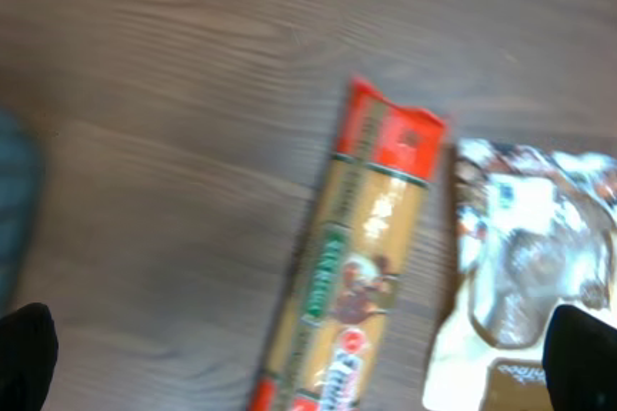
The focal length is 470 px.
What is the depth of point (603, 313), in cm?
36.9
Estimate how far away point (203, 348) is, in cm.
39.0
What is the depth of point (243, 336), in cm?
39.0
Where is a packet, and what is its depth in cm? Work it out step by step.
Pixel: (322, 356)
Opposite edges: (304, 250), (397, 280)
Span in the image = √((397 - 304)² + (280 - 250)²) = 98 px
Actual span ≈ 7.7 cm
Distance from the camera = focal length · actual span / span in the image = 470 · 7.7 / 98 = 36.9 cm
